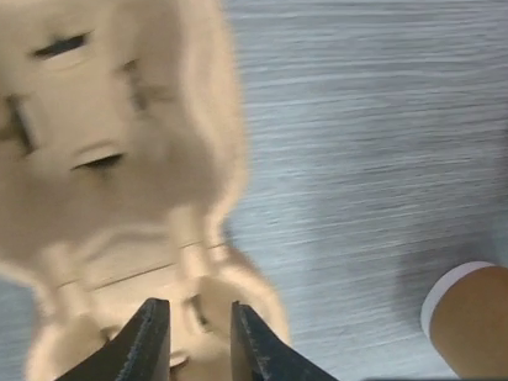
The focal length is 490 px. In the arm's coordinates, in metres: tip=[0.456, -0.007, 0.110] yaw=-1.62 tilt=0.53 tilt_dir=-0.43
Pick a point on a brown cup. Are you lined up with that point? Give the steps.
Brown cup: at (492, 318)
Going straight down, the gripper lands at: (180, 267)
Gap right in the picture ≈ 0.164 m
Gap up in the picture ≈ -0.051 m
Picture right, in the arm's axes = (cos(yaw), sin(yaw)) = (cos(-1.62), sin(-1.62)) = (-0.049, -0.999)
Picture up, in the arm's axes = (-sin(yaw), cos(yaw)) = (0.999, -0.049)
Move = gap right · picture right + gap up · picture up = 0.164 · (-0.049, -0.999) + (-0.051) · (0.999, -0.049) = (-0.059, -0.161) m
New position = tip + move = (0.456, -0.007) + (-0.059, -0.161) = (0.397, -0.168) m
Length of the move = √((-0.059)² + (-0.161)²) = 0.171 m
Lined up (within 0.02 m)? 0.171 ≥ 0.02, so no
